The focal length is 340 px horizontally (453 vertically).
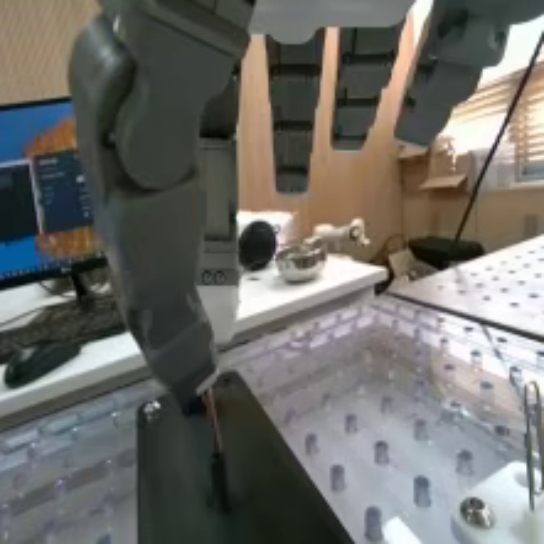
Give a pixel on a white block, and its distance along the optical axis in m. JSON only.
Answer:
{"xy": [500, 505], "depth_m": 0.114}

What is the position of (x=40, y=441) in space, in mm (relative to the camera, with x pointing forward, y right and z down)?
(225, -155, 86)

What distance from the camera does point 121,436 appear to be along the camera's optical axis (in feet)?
0.701

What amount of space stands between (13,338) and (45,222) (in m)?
0.235

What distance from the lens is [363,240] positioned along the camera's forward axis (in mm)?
2788

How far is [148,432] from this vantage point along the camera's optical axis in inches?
7.62

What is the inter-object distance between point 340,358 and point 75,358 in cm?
50.1

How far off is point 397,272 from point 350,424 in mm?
2588

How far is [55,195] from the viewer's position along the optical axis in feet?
2.698

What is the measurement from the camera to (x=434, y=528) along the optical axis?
0.122 m

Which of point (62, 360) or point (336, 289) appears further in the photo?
point (336, 289)

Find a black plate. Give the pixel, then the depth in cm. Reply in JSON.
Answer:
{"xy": [259, 488], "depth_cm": 14.1}

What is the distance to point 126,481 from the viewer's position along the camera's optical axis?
176mm

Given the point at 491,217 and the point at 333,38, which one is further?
the point at 333,38

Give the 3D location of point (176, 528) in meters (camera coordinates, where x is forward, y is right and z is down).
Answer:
(0.130, -0.037, 0.075)

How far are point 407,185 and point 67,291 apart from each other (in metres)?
2.975

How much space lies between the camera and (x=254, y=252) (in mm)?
921

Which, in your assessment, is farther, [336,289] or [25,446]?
[336,289]

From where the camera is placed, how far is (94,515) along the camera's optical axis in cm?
15.8
